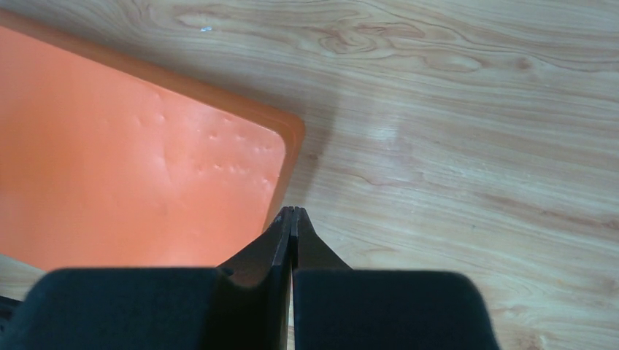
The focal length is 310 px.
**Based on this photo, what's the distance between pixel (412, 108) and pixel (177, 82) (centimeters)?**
18.9 cm.

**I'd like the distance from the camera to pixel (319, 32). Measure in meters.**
0.256 m.

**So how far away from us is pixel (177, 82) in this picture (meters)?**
0.240 m.

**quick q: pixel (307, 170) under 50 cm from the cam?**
Yes.

